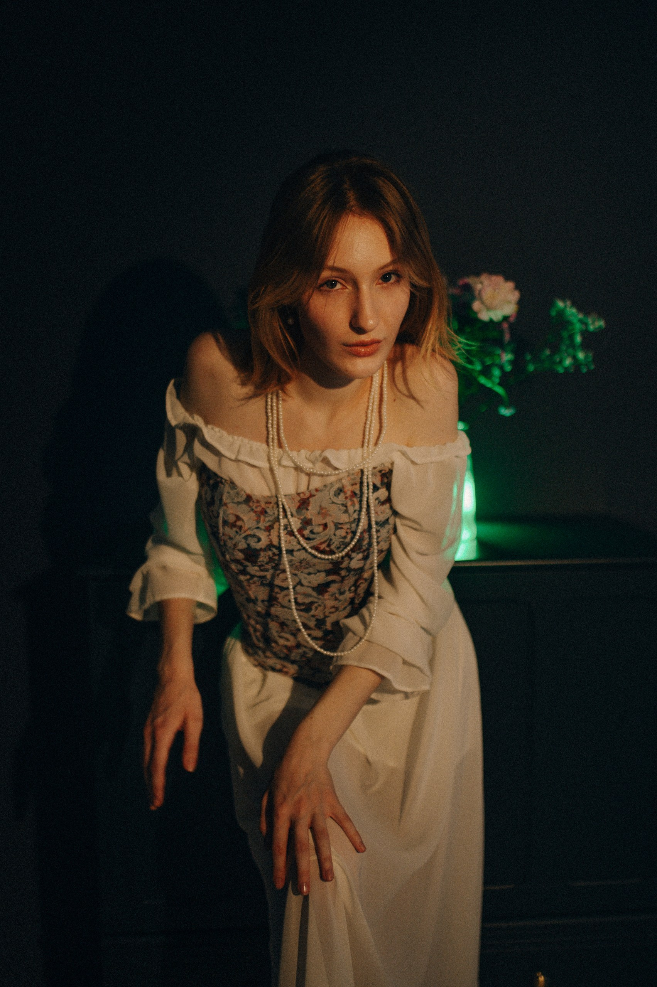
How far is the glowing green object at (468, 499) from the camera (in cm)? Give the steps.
Edge pixels: (466, 423), (466, 560)
Physical size ≈ 22.2 cm
Apparent size = 560 − 423 = 137 px
Focal length ≈ 960 px
Depth = focal length × physical size / apparent size = 960 × 22.2 / 137 = 155.6 cm
